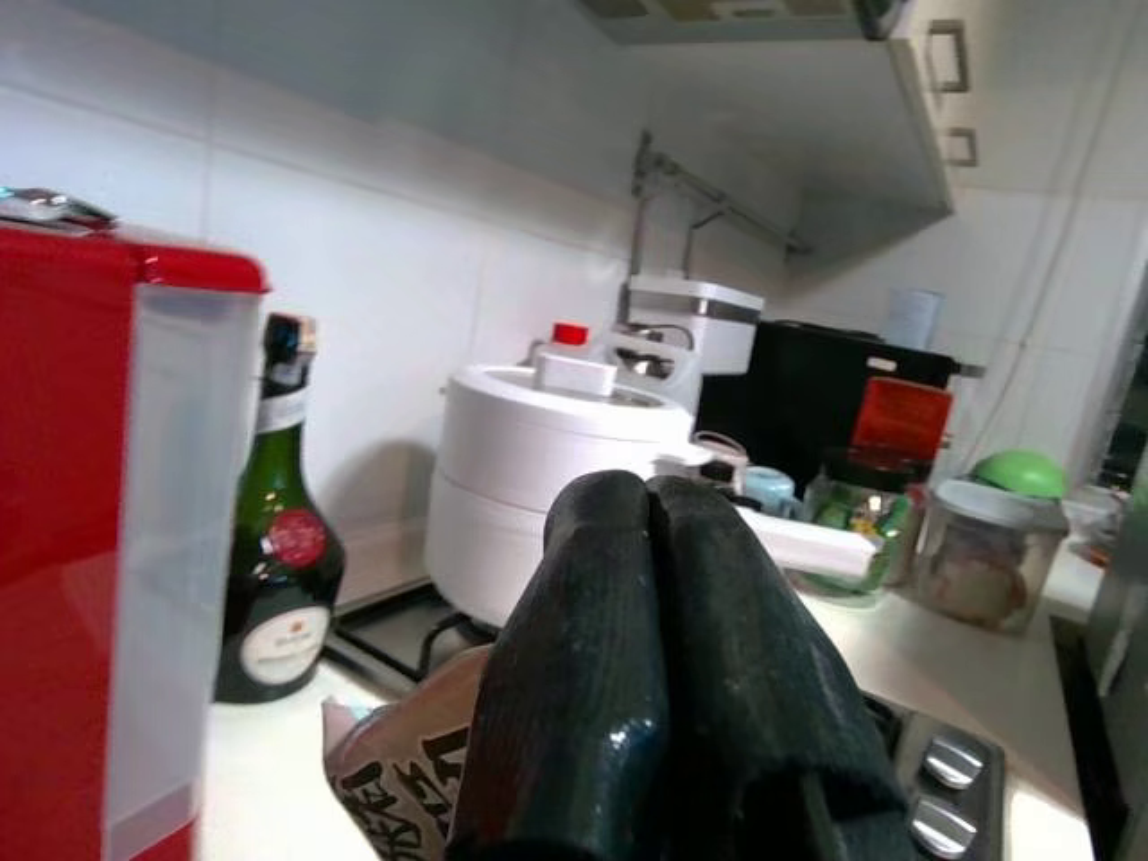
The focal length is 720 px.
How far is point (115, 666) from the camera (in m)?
0.22
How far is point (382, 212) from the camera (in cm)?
56.5
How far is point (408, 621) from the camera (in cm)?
55.3
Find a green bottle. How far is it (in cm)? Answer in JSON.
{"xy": [284, 574], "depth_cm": 41.1}
